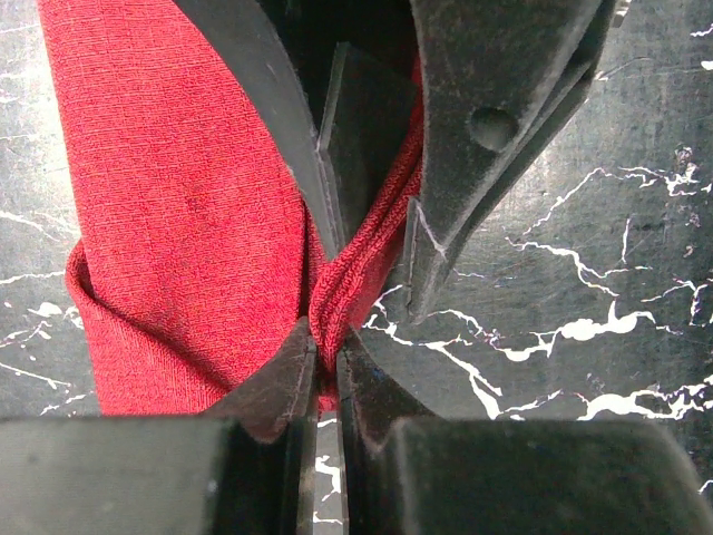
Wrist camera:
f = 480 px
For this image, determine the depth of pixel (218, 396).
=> 0.175 m.
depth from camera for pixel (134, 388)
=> The depth is 0.177 m.
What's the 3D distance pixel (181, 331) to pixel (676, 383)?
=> They're about 0.196 m apart.
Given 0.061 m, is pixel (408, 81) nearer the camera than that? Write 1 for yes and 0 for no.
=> 0
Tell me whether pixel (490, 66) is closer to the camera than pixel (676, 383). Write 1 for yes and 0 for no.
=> 1
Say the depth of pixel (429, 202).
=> Maybe 0.098 m.
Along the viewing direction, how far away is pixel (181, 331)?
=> Pixel (181, 331) sits about 0.181 m away.
